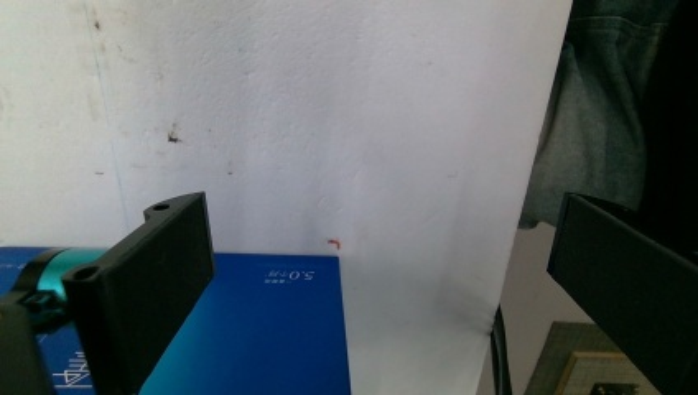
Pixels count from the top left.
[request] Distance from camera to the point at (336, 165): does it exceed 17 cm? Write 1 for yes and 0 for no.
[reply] 1
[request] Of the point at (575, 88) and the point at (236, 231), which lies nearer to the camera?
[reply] The point at (236, 231).
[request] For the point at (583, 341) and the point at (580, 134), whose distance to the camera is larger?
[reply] The point at (583, 341).
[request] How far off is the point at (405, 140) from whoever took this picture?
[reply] Around 24.9 cm.
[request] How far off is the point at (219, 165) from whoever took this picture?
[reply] Around 24.7 cm.
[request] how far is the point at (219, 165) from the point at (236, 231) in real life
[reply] Around 5.1 cm.
